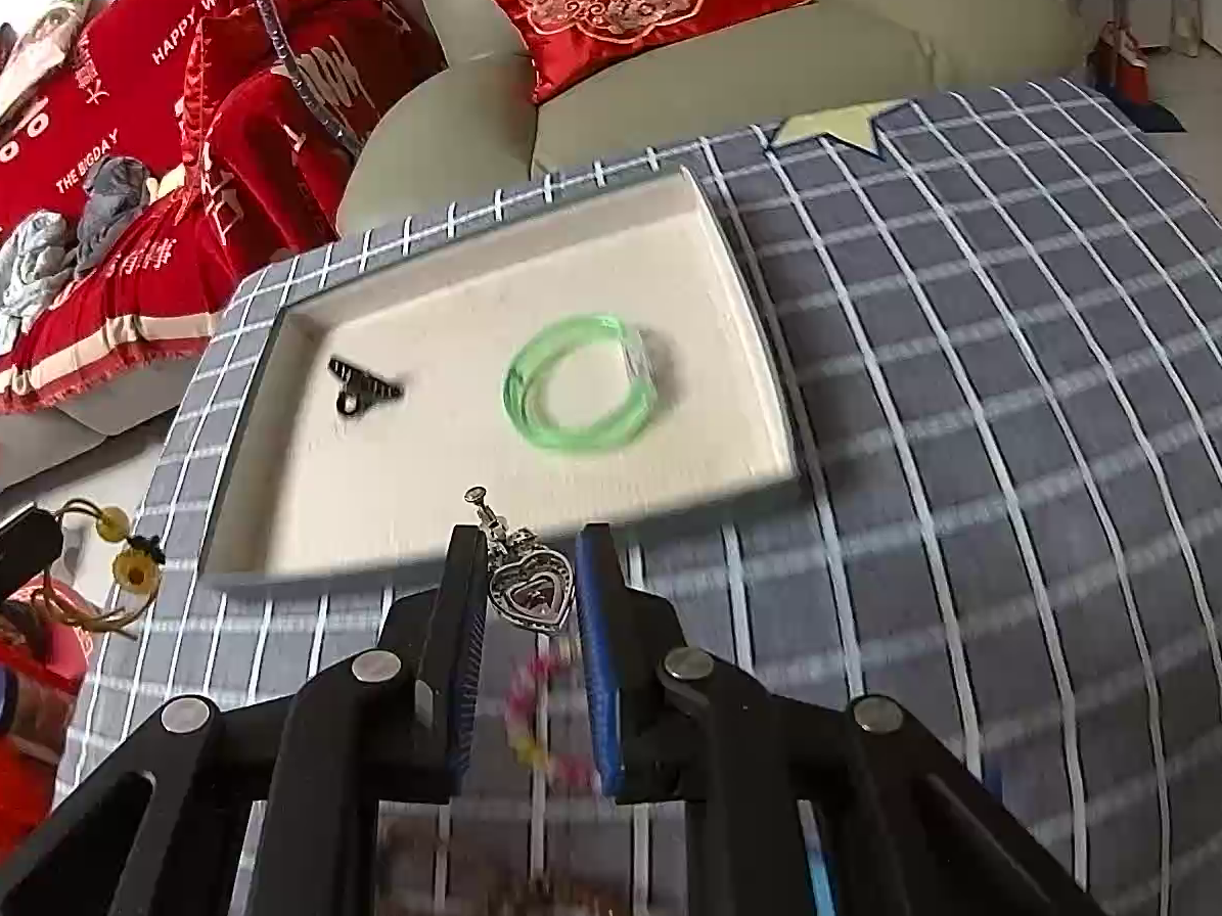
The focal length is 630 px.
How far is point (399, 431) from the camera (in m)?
0.34
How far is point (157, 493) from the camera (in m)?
0.40
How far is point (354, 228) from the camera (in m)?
0.69
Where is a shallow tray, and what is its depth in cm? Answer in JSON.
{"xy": [318, 495], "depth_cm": 33.3}
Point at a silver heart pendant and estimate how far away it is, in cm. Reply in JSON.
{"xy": [529, 587], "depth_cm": 12.6}
